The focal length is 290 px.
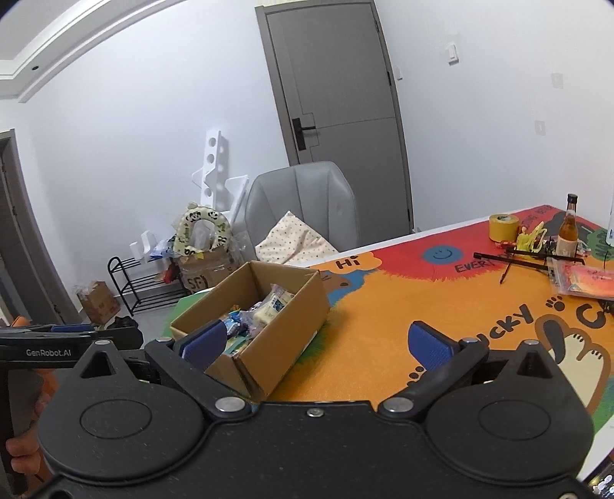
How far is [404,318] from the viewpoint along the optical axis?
45.2 cm

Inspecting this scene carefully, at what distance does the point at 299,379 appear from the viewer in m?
0.382

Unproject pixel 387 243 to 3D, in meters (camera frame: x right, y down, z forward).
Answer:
(0.184, -0.025, 0.718)

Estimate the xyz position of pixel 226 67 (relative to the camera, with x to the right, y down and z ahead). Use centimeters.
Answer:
(-62.2, -131.2, 164.2)

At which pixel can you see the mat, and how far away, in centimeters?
(403, 307), 48.0 centimeters

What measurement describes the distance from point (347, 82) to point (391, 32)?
0.514 metres

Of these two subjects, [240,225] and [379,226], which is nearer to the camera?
[240,225]

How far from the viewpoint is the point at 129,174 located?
1822 mm

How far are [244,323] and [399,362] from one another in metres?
0.240

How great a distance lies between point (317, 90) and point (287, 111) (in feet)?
0.872

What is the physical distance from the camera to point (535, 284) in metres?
0.426

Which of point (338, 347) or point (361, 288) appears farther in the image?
point (361, 288)

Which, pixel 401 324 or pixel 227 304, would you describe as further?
pixel 227 304

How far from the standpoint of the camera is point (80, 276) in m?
2.062

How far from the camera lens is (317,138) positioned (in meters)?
1.937

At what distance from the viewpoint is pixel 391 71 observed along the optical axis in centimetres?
176.3

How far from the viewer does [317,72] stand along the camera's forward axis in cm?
173.7

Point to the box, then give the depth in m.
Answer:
(280,328), 0.367 m

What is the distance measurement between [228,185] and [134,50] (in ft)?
4.586
